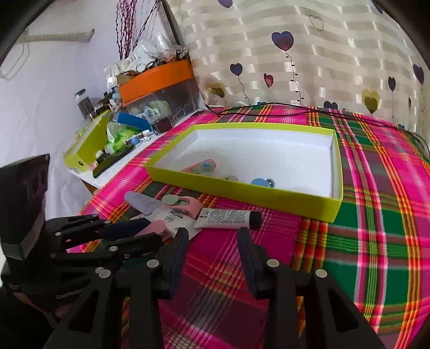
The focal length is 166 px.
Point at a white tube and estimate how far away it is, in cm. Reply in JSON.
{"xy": [228, 218], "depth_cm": 16.1}
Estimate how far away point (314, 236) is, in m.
0.13
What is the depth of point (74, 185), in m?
0.76
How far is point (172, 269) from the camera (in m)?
0.08
